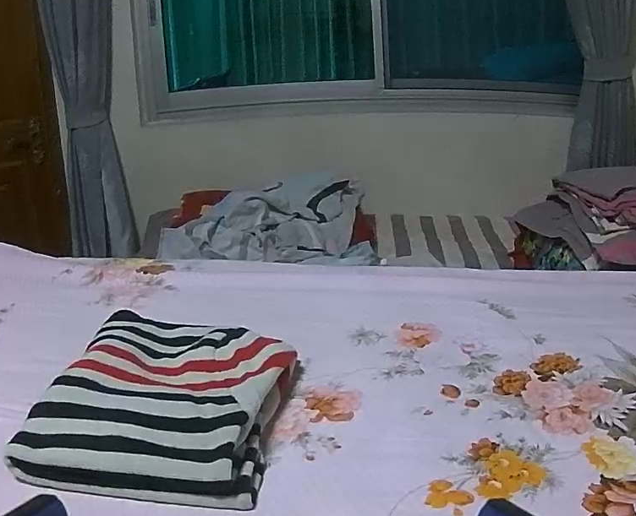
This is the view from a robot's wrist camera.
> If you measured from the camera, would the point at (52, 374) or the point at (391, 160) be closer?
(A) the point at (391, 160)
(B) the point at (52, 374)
(B) the point at (52, 374)
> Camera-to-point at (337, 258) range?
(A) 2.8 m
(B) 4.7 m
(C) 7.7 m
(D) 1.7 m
(D) 1.7 m
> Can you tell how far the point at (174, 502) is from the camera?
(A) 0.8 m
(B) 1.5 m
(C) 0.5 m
(C) 0.5 m
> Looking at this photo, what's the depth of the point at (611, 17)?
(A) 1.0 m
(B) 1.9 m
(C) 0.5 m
(B) 1.9 m
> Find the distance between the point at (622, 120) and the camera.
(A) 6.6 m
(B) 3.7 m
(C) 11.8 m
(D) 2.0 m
(D) 2.0 m
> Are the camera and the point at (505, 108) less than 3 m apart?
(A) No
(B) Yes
(B) Yes
